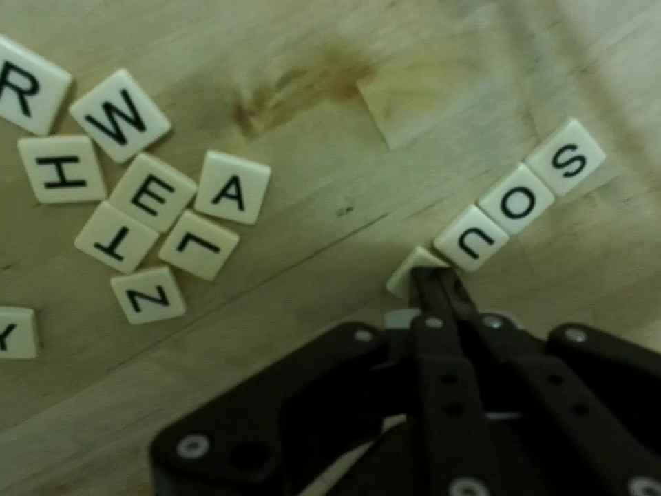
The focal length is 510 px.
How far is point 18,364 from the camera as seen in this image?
0.579 feet

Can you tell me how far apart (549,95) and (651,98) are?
32 millimetres

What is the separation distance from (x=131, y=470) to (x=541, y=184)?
0.137 meters

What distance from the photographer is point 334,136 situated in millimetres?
147

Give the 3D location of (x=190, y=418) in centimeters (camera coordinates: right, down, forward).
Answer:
(-2.6, 3.1, 9.3)

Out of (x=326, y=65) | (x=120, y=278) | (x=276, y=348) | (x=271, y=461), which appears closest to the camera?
(x=271, y=461)

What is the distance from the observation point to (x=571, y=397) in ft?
0.298

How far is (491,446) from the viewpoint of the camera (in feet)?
0.252

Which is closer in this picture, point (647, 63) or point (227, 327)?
point (647, 63)

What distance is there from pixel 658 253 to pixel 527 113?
0.079 m

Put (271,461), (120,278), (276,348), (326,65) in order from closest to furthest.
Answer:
(271,461)
(326,65)
(120,278)
(276,348)

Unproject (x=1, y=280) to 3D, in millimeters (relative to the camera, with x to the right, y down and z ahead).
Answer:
(-102, 10, 159)

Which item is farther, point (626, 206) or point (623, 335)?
point (623, 335)

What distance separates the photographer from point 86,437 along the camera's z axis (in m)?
0.197

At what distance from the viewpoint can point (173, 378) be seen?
0.186 meters

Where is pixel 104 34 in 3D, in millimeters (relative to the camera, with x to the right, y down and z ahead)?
(-57, -54, 128)

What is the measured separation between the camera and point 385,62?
0.454ft

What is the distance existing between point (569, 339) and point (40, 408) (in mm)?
181

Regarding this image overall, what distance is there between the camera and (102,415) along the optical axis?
192 millimetres

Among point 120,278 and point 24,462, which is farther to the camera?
point 24,462

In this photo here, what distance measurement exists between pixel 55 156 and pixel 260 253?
64 mm

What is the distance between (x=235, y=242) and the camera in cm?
15.7

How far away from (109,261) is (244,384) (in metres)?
0.076
